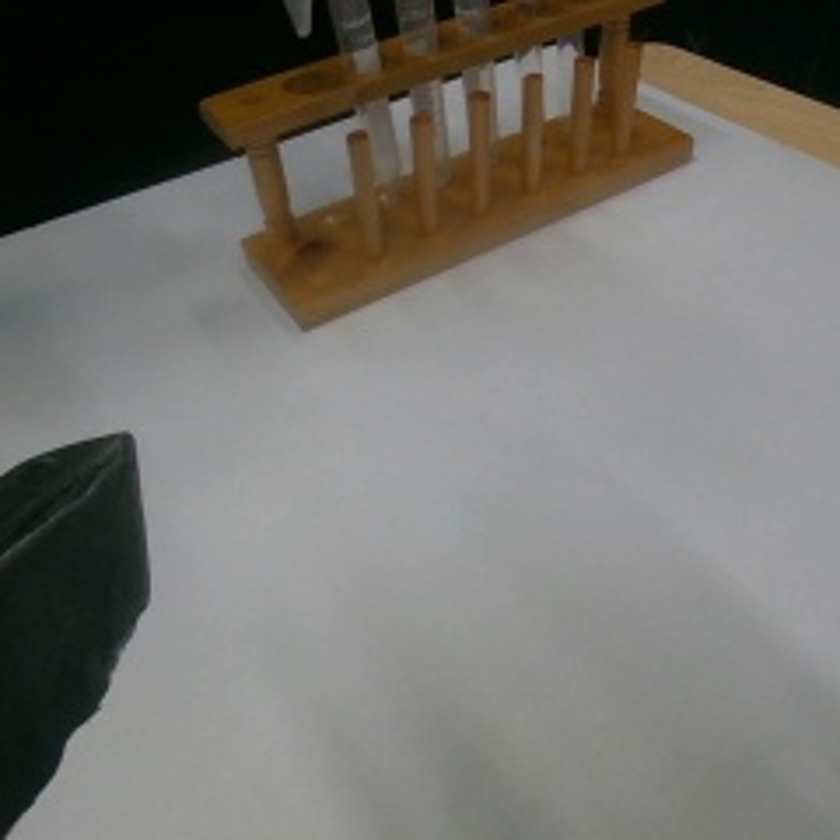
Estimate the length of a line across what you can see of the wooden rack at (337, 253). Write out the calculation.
Real span ≈ 20.0 cm
Opposite edges: (264, 211), (636, 87)
Apparent span = √((636 - 264)² + (211 - 87)²) = 392 px
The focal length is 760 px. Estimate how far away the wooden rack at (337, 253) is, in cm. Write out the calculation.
Distance = focal length · real span / apparent span = 760 · 20.0 / 392 = 38.8 cm
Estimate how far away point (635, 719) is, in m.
0.21
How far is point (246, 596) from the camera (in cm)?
25.0
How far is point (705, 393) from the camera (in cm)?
29.8
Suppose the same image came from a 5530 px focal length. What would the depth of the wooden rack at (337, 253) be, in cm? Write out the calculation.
Distance = focal length · real span / apparent span = 5530 · 20.0 / 392 = 282.1 cm
